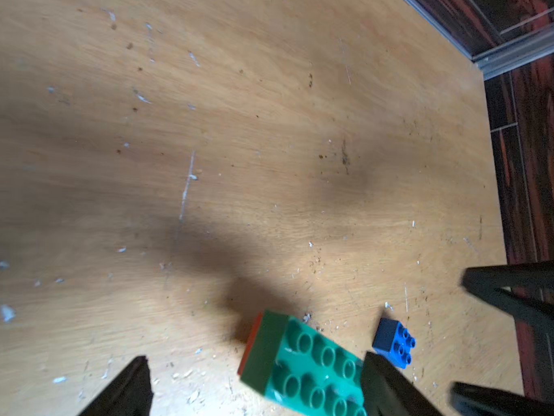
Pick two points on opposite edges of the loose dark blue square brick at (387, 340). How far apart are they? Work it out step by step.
True span ≈ 4.0 cm
Opposite edges: (374, 337), (412, 348)
Span in the image = √((412 - 374)² + (348 - 337)²) = 40 px
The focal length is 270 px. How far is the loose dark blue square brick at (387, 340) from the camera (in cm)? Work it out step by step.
Depth = focal length · true span / span in the image = 270 · 4.0 / 40 = 27.0 cm
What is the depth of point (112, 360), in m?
0.148
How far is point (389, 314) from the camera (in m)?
0.300
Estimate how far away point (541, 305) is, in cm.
14.7
